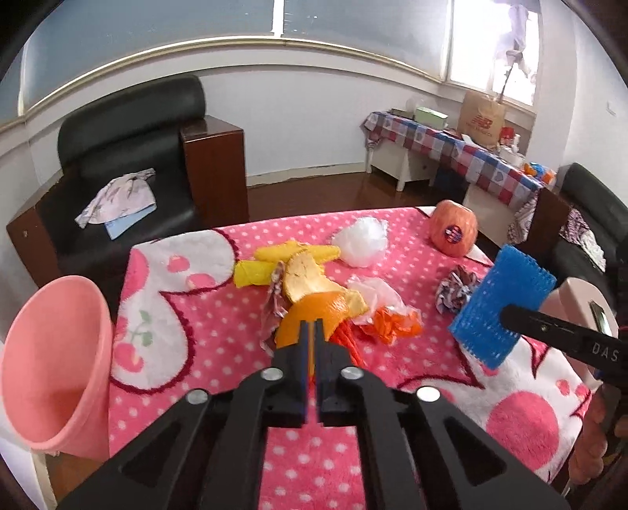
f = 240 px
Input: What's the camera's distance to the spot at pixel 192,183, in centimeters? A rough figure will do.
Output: Around 63 cm
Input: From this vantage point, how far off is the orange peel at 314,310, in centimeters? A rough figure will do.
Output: Around 17 cm
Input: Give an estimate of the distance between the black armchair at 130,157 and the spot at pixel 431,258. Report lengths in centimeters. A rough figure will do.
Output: Around 119 cm
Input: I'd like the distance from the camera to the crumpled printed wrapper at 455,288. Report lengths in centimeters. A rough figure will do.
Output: Around 23 cm
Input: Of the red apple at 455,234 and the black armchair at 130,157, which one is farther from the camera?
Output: The black armchair
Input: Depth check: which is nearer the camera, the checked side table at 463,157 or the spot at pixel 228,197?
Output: The spot at pixel 228,197
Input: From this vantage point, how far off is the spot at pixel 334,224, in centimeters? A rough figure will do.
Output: Around 34 cm
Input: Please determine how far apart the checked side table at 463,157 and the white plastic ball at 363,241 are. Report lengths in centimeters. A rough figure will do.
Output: Around 128 cm
